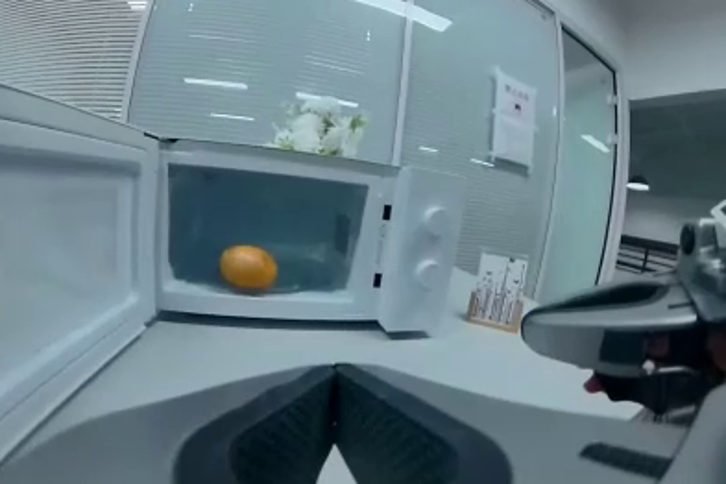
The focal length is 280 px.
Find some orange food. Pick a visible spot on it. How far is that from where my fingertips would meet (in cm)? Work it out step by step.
Where the fingertips would meet: pixel (349, 358), depth: about 11.0 cm
Orange food: pixel (248, 266), depth: about 37.8 cm
Ahead = object depth - fingertip depth = 37.8 - 11.0 = 26.8 cm
Right of the fingertips: about -12.2 cm
Down from the fingertips: about -0.3 cm
Total distance = sqrt(ahead^2 + right^2 + down^2) = sqrt(26.8^2 + (-12.2)^2 + (-0.3)^2) = 29.4 cm
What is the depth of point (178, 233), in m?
0.39
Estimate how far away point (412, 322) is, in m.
0.40
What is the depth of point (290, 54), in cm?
97.3
